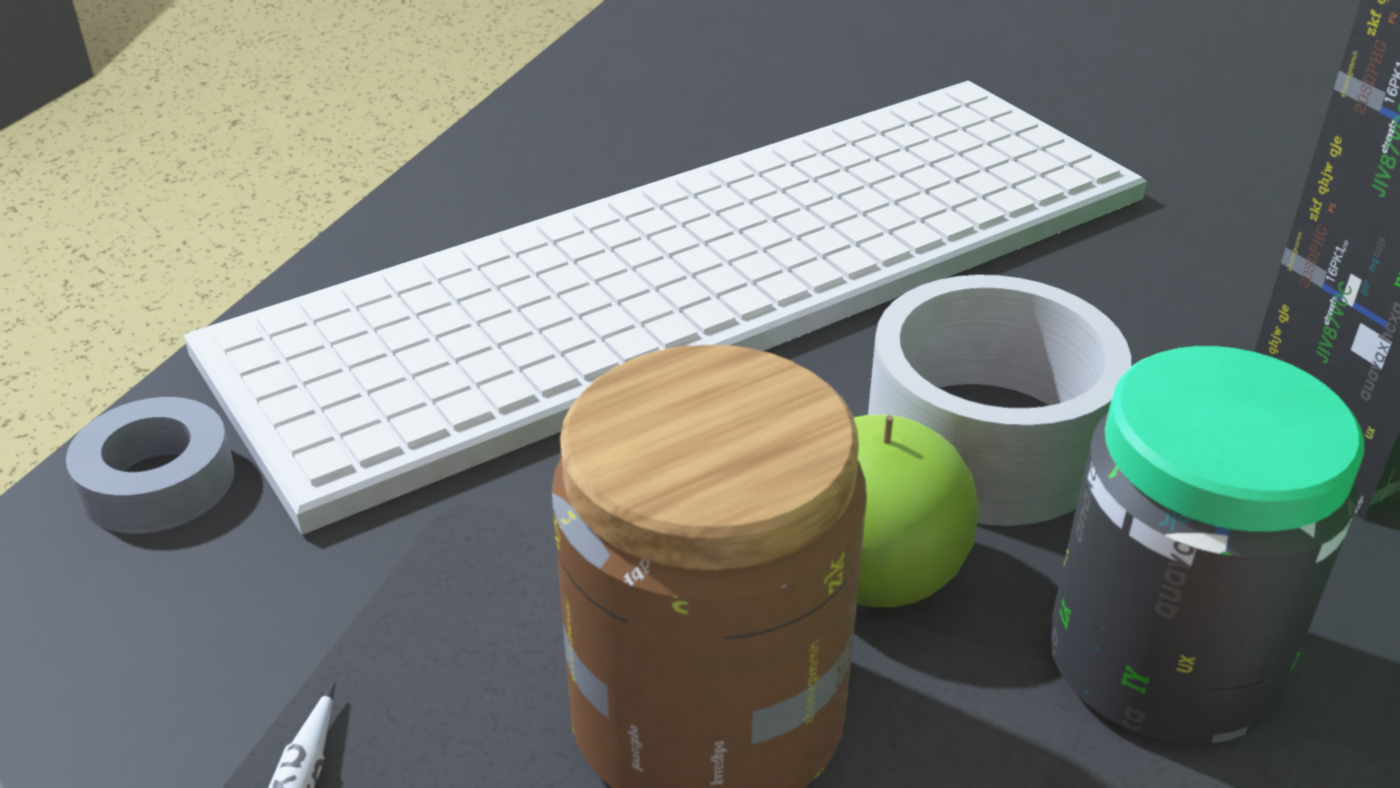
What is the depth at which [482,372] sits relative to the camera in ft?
1.855

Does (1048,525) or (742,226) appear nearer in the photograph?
(1048,525)

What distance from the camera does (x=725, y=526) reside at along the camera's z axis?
1.147ft

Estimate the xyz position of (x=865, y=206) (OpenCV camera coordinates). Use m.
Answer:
(0.078, -0.088, 0.666)

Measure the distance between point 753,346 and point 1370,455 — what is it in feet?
0.784

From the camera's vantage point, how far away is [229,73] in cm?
258.9

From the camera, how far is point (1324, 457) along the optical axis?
15.30 inches

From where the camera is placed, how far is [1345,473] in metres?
0.385

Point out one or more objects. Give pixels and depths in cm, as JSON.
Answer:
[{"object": "jar", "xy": [1203, 541], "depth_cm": 38.9}]

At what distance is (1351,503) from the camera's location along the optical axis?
0.402 metres

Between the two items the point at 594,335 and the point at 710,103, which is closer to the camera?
the point at 594,335

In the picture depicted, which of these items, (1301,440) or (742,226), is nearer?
(1301,440)

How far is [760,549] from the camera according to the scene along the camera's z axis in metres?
0.355

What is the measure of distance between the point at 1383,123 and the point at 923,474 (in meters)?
0.190

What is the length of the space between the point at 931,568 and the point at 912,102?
0.362 metres

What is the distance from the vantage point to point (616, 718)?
40.0 cm

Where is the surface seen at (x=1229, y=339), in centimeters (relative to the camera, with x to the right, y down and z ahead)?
(22.8, -2.3, 61.3)

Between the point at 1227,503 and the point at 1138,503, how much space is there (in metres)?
0.026
